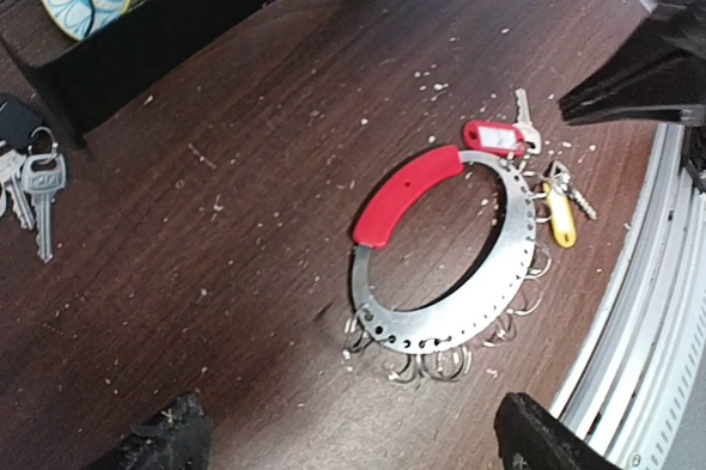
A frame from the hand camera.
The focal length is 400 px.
**Question:** Would the yellow-tagged key at (563, 226) have to shift to the right or to the left to be centred horizontally in the shot?
**Answer:** Left

**Question:** For horizontal alignment with the stationary gripper, must the red-tagged key at (497, 139) be moved to the left? Answer yes or no.
**Answer:** Yes

**Question:** In the image, should the red-tagged key at (497, 139) move up or down to reach the yellow-tagged key at (563, 226)?
**Answer:** Down

**Question:** Is 30 cm forward too far, in the sense that the gripper's fingertips would go past the yellow-tagged key at (563, 226)? Answer yes or no.
**Answer:** Yes

**Question:** If the gripper moves 40 cm forward, will its fingertips undershoot the red-tagged key at (497, 139)? Answer yes or no.
**Answer:** No

